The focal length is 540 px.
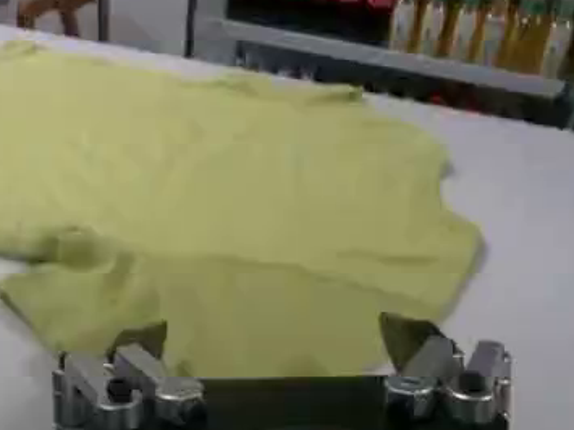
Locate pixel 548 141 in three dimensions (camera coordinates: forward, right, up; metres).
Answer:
(0.607, 0.292, 0.082)

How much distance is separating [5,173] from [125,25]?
1902mm

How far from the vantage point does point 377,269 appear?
0.32 m

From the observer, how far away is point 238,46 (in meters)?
1.66

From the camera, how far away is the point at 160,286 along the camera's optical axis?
0.27 meters

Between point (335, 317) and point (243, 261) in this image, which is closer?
point (335, 317)

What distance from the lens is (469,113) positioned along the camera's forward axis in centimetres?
66.2

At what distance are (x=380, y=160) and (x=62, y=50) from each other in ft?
1.48

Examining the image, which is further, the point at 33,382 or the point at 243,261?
the point at 243,261

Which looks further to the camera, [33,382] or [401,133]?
[401,133]

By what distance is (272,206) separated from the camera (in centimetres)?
37.3

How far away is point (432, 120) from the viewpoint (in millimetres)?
620

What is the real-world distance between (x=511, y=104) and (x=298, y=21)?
0.63 meters

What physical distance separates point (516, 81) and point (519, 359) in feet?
3.86

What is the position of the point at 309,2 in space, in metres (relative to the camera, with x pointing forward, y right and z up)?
(1.368, 0.056, 0.540)

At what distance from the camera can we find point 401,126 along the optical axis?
1.822 ft

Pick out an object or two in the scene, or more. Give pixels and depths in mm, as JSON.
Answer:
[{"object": "shirt", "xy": [177, 186], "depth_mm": 381}]

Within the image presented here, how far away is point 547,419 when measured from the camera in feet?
0.77
